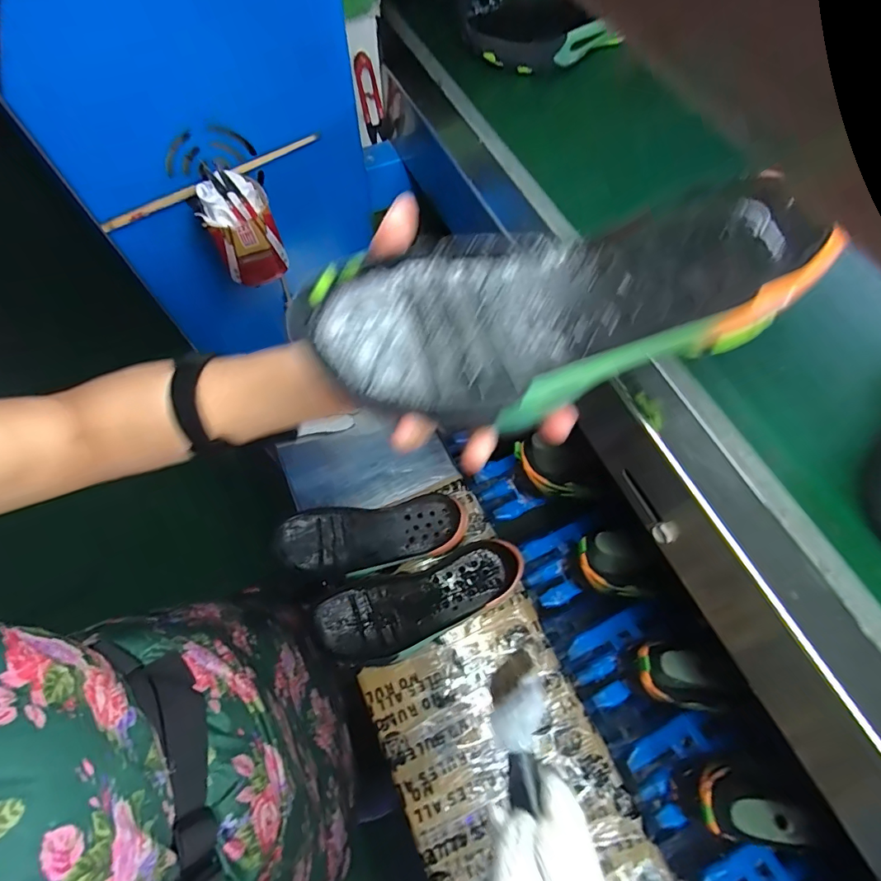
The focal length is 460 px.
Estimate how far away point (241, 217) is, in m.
0.447
